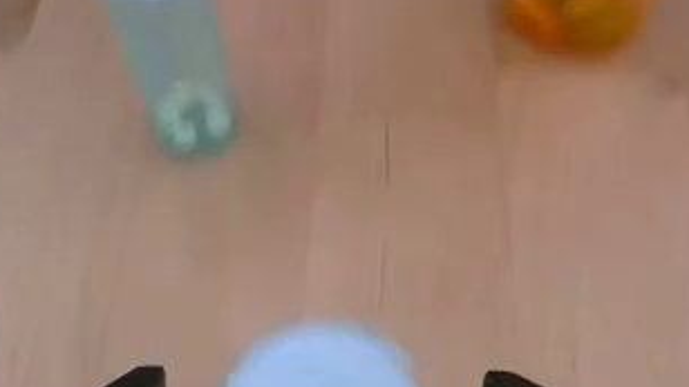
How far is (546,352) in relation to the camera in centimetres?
16.0

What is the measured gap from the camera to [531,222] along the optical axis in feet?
0.59

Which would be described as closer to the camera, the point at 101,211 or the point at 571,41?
the point at 101,211

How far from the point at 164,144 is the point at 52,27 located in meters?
0.07

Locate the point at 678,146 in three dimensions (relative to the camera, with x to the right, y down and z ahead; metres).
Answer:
(0.082, -0.011, 0.192)

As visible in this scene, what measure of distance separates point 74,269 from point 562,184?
12.2 cm

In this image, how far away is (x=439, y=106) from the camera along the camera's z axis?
20.2 centimetres

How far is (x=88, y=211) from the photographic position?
0.18 metres

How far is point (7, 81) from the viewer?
21.2cm

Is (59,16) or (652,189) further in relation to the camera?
(59,16)

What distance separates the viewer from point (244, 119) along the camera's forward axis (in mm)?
200

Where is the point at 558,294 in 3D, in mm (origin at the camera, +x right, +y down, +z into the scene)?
(48, 23, 168)

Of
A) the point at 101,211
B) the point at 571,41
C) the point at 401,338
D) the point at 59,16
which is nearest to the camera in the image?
the point at 401,338

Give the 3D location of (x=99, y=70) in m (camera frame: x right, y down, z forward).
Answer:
(-0.073, -0.036, 0.213)

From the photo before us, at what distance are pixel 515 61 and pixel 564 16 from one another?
16 millimetres

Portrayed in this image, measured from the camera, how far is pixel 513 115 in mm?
199

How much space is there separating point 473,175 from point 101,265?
95 mm

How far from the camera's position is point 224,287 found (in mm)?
170

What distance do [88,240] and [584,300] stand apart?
120mm

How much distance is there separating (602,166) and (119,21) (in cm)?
12.0

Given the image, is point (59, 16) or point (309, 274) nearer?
point (309, 274)

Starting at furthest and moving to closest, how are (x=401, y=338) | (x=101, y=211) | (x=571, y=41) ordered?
(x=571, y=41) → (x=101, y=211) → (x=401, y=338)

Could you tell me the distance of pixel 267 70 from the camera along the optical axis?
0.692 ft
